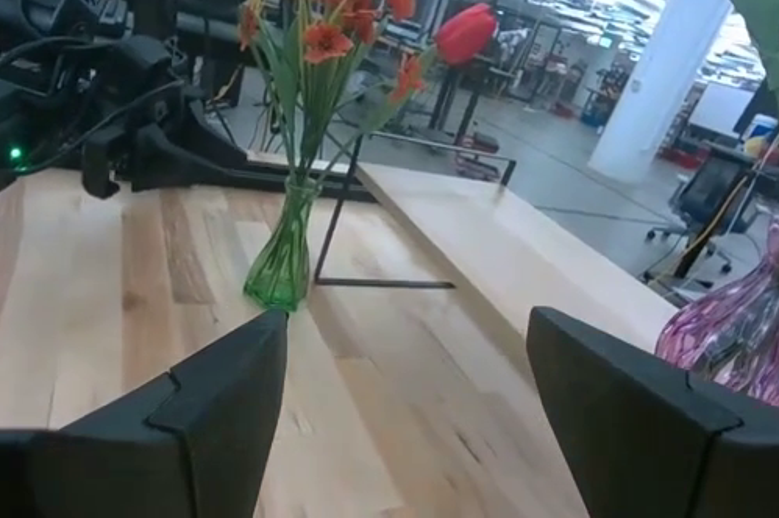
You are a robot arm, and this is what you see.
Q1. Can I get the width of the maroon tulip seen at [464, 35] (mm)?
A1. Best guess: 34 millimeters.

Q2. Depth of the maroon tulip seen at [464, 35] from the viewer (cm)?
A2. Close to 38.7 centimeters.

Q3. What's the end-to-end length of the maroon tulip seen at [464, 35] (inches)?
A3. 1.9 inches, roughly.

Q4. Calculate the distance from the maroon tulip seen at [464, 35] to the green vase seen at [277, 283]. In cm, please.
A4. Looks like 28.4 centimeters.

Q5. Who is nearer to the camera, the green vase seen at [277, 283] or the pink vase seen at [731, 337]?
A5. The nearer one is the pink vase.

